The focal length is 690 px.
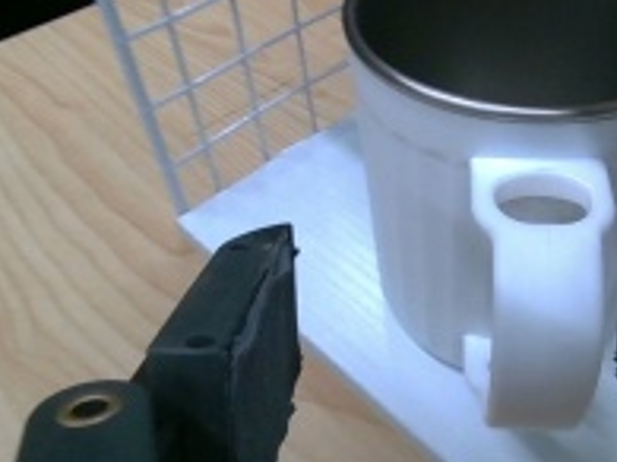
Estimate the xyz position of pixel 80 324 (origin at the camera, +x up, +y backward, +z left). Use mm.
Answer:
(-34, -262, 80)

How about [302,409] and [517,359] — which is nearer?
[517,359]

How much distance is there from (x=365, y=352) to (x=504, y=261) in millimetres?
98

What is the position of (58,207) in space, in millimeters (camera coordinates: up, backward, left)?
(10, -308, 104)

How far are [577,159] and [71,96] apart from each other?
0.29 meters

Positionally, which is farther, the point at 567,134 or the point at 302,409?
the point at 302,409

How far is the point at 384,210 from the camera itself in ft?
0.61

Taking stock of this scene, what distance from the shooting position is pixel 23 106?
367mm

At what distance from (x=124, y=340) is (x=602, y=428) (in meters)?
0.16

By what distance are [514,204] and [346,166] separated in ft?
0.44

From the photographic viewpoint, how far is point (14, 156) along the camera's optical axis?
0.34 metres

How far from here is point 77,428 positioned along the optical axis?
6.5cm

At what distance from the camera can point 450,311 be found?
0.19m

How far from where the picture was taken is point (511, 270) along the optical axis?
0.12 meters

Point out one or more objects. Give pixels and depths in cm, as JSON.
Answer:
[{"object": "mug", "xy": [526, 147], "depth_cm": 14.0}]

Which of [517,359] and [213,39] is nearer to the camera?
[517,359]

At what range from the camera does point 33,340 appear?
0.26m

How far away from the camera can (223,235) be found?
0.26 m
